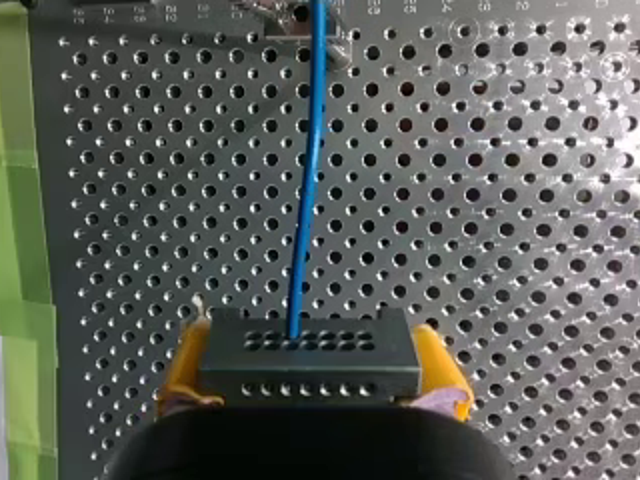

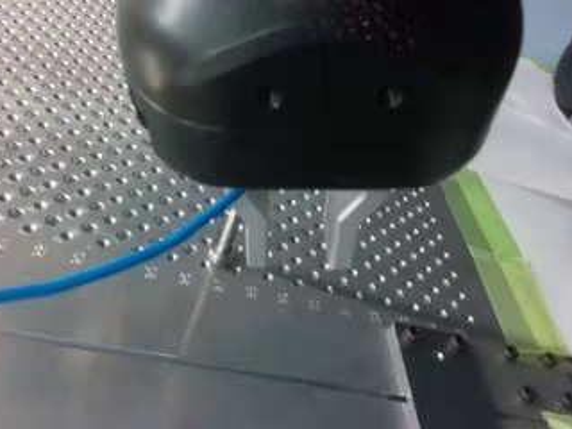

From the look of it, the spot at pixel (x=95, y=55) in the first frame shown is 37.1 centimetres from the camera.
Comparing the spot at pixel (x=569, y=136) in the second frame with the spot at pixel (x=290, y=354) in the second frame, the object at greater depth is the spot at pixel (x=569, y=136) in the second frame.
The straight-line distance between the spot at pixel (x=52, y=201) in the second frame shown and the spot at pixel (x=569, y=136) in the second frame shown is 65.4 centimetres.
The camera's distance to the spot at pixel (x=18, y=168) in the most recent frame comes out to 32.9 centimetres.
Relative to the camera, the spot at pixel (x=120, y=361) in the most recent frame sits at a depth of 25.5 centimetres.
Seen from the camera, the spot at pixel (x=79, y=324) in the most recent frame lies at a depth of 26.3 centimetres.
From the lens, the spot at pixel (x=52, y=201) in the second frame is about 31.9 centimetres away.
